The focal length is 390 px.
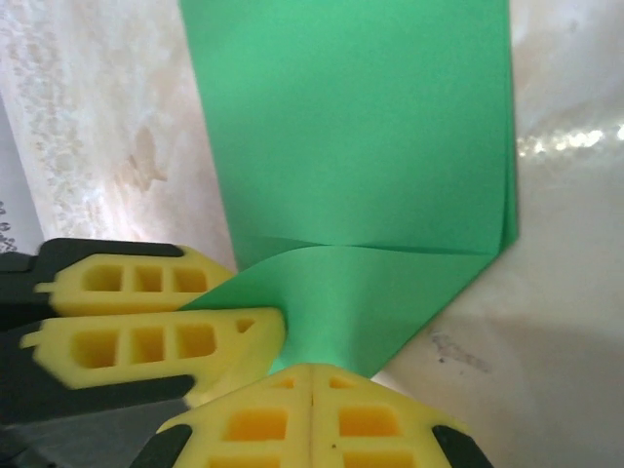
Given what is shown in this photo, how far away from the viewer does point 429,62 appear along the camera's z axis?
68 mm

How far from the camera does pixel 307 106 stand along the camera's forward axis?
93 mm

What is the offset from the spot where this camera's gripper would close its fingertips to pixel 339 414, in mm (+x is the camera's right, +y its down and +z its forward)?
(4, -4, -25)

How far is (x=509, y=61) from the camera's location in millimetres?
58

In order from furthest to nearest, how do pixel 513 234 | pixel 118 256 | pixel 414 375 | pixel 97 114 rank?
pixel 97 114
pixel 118 256
pixel 414 375
pixel 513 234

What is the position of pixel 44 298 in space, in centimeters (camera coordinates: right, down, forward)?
(-6.4, 1.5, 9.1)

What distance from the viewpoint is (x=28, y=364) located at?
0.259 feet

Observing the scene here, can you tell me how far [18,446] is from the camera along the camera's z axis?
2.86 inches

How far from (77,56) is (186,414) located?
0.235m

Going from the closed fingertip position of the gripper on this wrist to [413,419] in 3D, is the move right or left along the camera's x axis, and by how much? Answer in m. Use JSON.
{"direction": "right", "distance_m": 0.017}

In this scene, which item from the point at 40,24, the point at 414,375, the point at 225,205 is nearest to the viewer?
the point at 414,375

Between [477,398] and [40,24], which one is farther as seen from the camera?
[40,24]

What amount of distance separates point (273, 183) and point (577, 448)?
8.8cm

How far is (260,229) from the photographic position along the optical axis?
0.393 feet

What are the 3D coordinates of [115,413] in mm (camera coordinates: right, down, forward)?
(-40, 36, 78)

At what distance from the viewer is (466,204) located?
6.9 cm

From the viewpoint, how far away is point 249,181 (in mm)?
119

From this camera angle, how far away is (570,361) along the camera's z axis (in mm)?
62

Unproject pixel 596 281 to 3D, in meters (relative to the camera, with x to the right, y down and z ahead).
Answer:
(0.042, 0.006, 0.056)

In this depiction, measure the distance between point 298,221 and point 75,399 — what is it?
2.53 inches

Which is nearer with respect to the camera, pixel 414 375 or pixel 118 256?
pixel 414 375

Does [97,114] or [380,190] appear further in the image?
[97,114]

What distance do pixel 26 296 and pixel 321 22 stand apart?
0.093 meters

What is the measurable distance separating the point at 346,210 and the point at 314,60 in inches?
1.38

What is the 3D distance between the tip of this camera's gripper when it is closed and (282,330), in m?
0.021

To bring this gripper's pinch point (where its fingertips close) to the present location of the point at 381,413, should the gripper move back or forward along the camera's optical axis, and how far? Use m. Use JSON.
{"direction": "back", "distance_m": 0.023}
